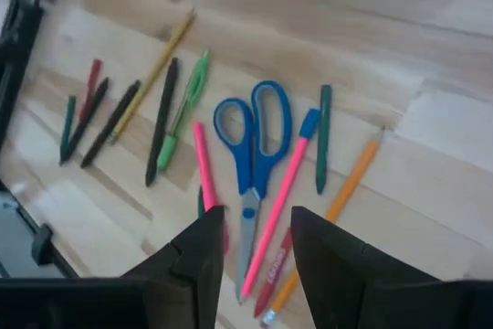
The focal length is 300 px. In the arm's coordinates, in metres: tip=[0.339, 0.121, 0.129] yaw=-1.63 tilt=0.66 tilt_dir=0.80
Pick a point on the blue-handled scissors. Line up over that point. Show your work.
Blue-handled scissors: at (252, 137)
Going straight down, the gripper lands at: (336, 199)
Error right in the image ≈ -0.072 m
Error up in the image ≈ 0.054 m
Image right, in the arm's axes = (cos(yaw), sin(yaw)) = (cos(-1.63), sin(-1.63)) = (-0.059, -0.998)
Image up, in the arm's axes = (-sin(yaw), cos(yaw)) = (0.998, -0.059)
Move = error right × image right + error up × image up = -0.072 × (-0.059, -0.998) + 0.054 × (0.998, -0.059) = (0.058, 0.069) m
Goal = tip + move = (0.339, 0.121) + (0.058, 0.069) = (0.397, 0.190) m
Length of the move = √(0.058² + 0.069²) = 0.090 m
Lined up before the move (within 0.02 m)? 0.090 ≥ 0.02, so no
